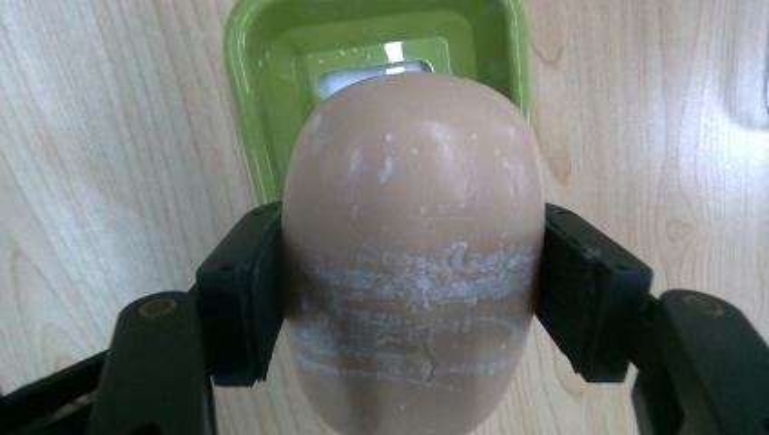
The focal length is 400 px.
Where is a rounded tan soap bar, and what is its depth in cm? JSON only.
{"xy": [412, 231], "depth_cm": 6.6}
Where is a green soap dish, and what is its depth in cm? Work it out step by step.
Position in the image: (305, 46)
Endpoints: (236, 105), (526, 44)
Size in pixels = √((526 - 236)² + (105 - 44)²) = 296 px
True size ≈ 9.3 cm
Depth = focal length · true size / size in pixels = 400 · 9.3 / 296 = 12.6 cm
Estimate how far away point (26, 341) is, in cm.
15.5
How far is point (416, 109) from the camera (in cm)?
6.6
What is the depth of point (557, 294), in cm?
7.8
